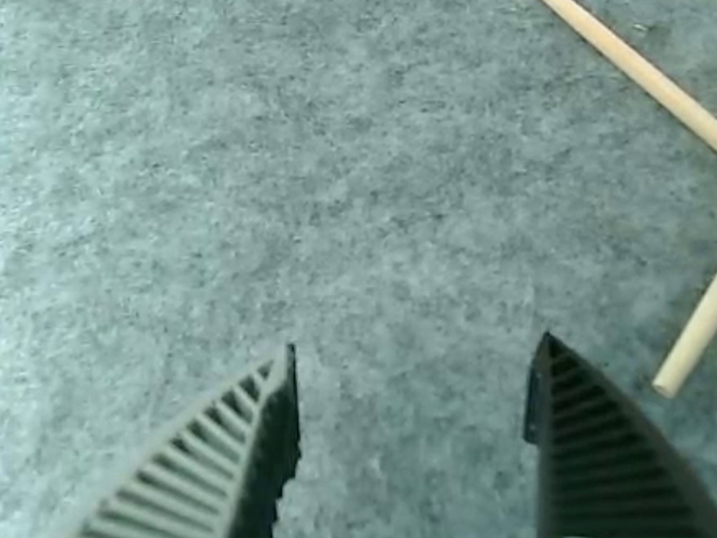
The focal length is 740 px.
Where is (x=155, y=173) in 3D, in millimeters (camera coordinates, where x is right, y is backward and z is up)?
(-50, -184, 24)

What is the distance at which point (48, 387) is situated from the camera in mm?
167

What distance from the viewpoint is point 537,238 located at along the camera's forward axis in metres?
0.161

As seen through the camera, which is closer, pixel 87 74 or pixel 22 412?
pixel 22 412

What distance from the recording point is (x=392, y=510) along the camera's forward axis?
0.478 feet

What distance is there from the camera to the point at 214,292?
16.9 cm

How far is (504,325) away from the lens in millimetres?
155

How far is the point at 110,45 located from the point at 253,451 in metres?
0.143

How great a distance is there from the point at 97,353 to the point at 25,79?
8.4 cm

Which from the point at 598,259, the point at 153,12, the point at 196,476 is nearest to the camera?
the point at 196,476

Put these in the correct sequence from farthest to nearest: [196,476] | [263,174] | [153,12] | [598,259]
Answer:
[153,12], [263,174], [598,259], [196,476]

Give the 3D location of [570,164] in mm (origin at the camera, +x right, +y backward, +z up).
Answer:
(48, -166, 24)

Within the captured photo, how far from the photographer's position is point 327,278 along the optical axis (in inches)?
6.53

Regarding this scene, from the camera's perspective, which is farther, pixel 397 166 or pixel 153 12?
pixel 153 12

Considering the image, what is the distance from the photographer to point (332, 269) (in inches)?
6.56

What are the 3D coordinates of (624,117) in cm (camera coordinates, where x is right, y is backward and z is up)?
(6.1, -16.8, 3.5)

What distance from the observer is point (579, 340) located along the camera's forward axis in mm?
151

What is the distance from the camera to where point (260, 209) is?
17.5 centimetres

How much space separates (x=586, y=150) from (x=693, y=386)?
56 mm

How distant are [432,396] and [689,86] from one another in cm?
9.3

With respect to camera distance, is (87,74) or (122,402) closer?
(122,402)

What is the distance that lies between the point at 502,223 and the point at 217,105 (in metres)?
0.079

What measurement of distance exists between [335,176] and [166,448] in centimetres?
8.9
